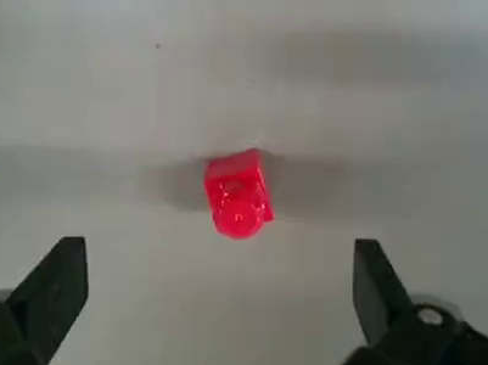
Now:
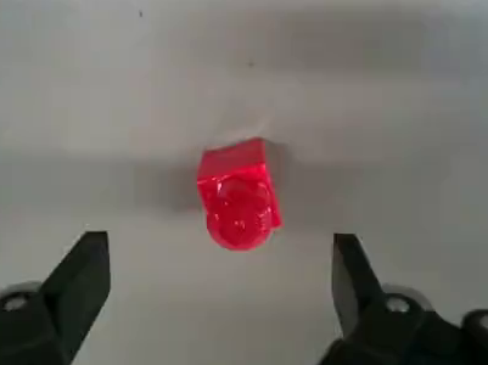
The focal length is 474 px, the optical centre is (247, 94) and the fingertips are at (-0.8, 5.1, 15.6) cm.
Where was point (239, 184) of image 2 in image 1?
[238, 184]
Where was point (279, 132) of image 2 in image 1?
[278, 138]
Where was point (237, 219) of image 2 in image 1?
[237, 212]
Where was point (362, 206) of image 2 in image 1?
[361, 201]
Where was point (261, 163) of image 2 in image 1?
[256, 168]
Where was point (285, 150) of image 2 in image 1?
[279, 156]
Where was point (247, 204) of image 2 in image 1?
[246, 200]
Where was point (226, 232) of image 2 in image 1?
[228, 223]
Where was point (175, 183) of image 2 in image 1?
[182, 181]
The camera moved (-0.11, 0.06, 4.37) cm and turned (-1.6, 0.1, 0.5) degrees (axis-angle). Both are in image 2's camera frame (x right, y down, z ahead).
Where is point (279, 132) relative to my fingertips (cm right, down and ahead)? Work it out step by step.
In image 1: (278, 138)
Lens distortion: small
Without the rotation = (278, 138) rotated by (1.6, -0.1, -0.5) degrees = (277, 124)
Shift in y = 124 - 132 = -8 px, too small to triangulate
Depth by eye: about 23.5 cm
Right of the camera = (x - centre x) * depth / focal length = (279 - 247) * 23.5 / 474 = 1.6 cm
Down from the camera = (y - centre y) * depth / focal length = (132 - 94) * 23.5 / 474 = 1.9 cm
Offset = (right, down, depth) - fingertips = (1.6, 1.9, 23.5) - (-0.8, 5.1, 15.6) = (2.4, -3.2, 7.9) cm
Between the fingers? no
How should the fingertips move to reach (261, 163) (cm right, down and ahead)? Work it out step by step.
In image 1: (256, 168)
Lens distortion: small, but there's too little parallax to triangulate reliably
Depth by eye: about 20.5 cm
Right of the camera = (x - centre x) * depth / focal length = (261 - 247) * 20.5 / 474 = 0.6 cm
Down from the camera = (y - centre y) * depth / focal length = (163 - 94) * 20.5 / 474 = 3.0 cm
Offset = (right, down, depth) - fingertips = (0.6, 3.0, 20.5) - (-0.8, 5.1, 15.6) = (1.4, -2.1, 4.9) cm
Between the fingers? no
